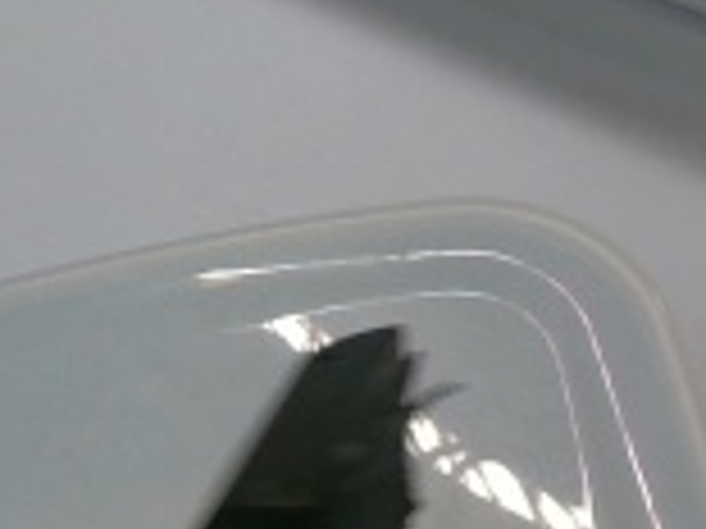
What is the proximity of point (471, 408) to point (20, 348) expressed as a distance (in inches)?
3.88

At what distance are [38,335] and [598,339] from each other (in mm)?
119

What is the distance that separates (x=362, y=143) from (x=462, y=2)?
0.051 metres

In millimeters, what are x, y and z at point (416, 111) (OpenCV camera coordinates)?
(16, -36, 241)

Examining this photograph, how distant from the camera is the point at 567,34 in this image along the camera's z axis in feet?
0.802

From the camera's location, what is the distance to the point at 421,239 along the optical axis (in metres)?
0.218

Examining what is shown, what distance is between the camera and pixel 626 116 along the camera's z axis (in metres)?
0.224

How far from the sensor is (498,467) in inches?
7.15

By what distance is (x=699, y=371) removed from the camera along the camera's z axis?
18.2 centimetres

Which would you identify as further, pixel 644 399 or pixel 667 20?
pixel 667 20

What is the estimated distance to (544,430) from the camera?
0.603ft

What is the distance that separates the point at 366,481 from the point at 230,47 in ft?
0.675

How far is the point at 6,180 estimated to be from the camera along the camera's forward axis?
257mm

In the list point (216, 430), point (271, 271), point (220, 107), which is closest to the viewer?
point (216, 430)

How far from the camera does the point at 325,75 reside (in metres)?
0.254

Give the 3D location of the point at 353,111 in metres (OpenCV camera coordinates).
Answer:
(0.001, -0.036, 0.245)

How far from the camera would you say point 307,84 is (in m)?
0.254

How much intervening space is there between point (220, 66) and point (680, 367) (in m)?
0.142

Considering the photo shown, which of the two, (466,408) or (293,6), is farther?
(293,6)

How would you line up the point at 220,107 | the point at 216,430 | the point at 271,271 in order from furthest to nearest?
the point at 220,107
the point at 271,271
the point at 216,430

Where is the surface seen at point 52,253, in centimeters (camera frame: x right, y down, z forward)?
(-6.5, -0.2, 24.0)

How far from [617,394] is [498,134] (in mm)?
74

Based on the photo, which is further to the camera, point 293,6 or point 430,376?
point 293,6
